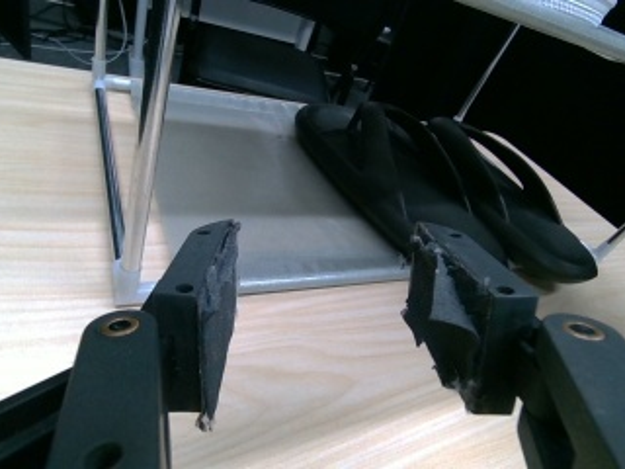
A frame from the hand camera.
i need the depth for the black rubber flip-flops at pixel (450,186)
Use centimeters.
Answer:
38.9 cm.
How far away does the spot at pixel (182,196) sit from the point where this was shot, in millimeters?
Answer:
305 mm.
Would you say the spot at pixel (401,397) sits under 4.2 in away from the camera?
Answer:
No.
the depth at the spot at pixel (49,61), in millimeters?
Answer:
1558 mm.
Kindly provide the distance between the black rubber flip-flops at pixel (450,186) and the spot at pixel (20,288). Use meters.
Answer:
0.335 m.
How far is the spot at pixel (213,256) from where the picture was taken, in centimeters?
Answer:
8.7 cm.
